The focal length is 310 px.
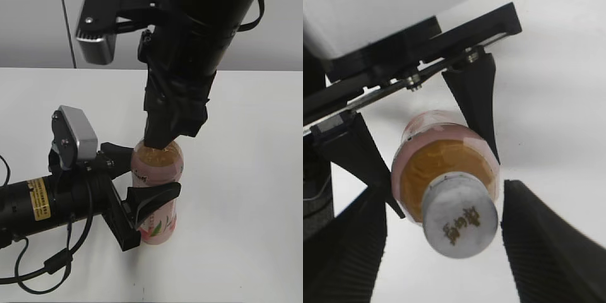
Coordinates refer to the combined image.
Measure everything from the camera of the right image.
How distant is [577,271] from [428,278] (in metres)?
0.311

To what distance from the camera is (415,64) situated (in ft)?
0.480

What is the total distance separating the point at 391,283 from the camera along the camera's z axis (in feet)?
1.139

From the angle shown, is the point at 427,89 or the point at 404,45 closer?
the point at 404,45

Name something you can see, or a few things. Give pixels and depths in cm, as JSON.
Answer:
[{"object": "white cap", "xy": [460, 221], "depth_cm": 11.3}]

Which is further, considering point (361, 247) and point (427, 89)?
point (427, 89)

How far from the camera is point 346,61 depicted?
140 mm

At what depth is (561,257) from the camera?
7.2 centimetres

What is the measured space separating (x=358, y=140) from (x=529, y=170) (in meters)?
0.223

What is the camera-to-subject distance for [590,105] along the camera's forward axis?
33.4cm

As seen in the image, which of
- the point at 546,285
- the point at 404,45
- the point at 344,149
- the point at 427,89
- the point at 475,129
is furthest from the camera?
the point at 427,89

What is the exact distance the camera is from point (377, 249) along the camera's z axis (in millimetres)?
105

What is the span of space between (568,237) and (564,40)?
0.288 m

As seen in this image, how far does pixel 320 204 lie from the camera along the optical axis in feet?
3.675

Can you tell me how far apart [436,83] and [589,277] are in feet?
0.892

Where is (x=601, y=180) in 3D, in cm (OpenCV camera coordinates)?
(16.3, 3.2, 34.9)

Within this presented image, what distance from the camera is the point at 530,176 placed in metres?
0.342

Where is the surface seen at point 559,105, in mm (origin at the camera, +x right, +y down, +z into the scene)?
(111, -50, 331)
